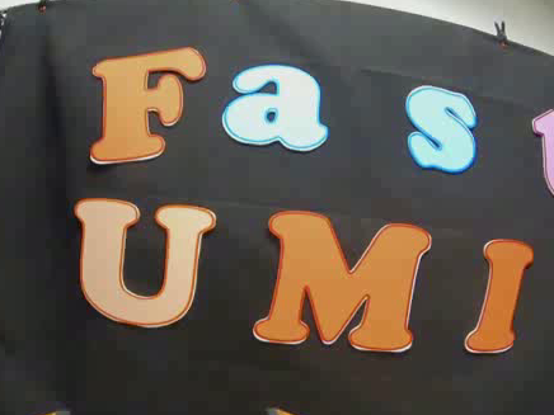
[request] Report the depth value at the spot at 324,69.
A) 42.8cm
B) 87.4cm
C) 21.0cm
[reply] B
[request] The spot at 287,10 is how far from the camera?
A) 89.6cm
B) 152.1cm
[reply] A
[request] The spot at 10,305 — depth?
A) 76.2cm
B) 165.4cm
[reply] A
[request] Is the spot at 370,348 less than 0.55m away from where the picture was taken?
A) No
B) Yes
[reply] A
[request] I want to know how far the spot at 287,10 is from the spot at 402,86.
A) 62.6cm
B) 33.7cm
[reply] B
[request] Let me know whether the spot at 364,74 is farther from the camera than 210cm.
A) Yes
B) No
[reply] B
